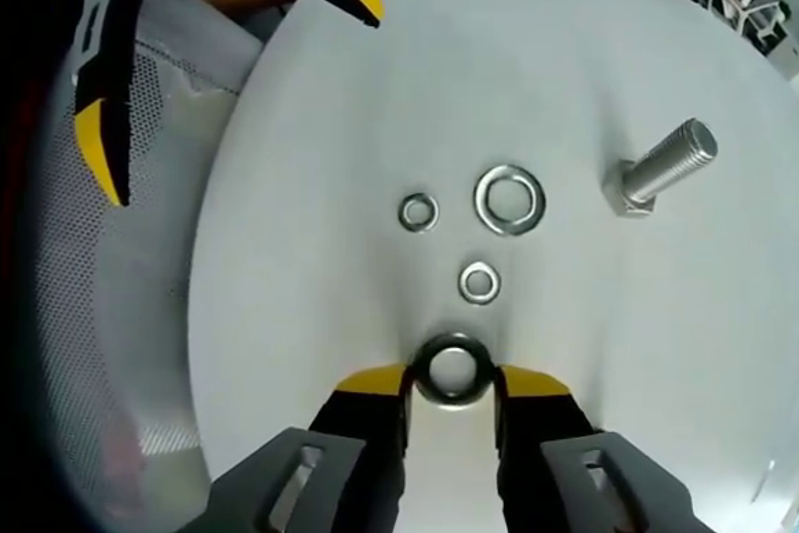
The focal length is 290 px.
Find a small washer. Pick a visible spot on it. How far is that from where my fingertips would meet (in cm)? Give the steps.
Where the fingertips would meet: pixel (448, 374), depth ≈ 12.5 cm
Small washer: pixel (479, 268), depth ≈ 13.0 cm
Forward = object depth - fingertip depth = 13.0 - 12.5 = 0.5 cm
Right of the fingertips ≈ 1.4 cm
Down from the fingertips ≈ -4.9 cm
Total distance = √(forward² + right² + down²) = √(0.5² + 1.4² + (-4.9)²) = 5.1 cm
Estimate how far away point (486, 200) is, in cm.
13.6
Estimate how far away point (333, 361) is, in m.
0.123
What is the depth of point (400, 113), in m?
0.149
